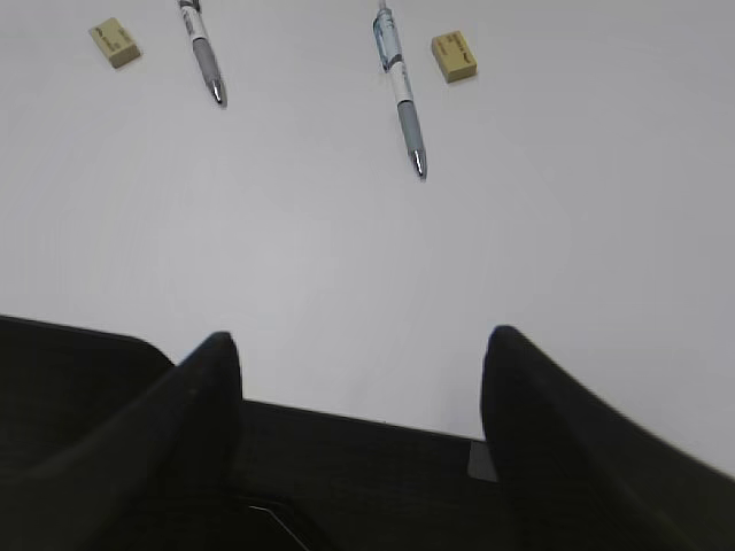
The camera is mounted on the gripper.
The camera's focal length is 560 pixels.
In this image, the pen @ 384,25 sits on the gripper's right.
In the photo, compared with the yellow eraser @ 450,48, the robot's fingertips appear lower.
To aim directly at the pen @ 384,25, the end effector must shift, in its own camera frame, up.
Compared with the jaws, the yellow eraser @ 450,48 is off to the right.
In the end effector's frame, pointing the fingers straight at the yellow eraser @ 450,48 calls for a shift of 65 mm to the right and 41 mm up.
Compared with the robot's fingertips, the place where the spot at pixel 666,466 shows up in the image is lower.
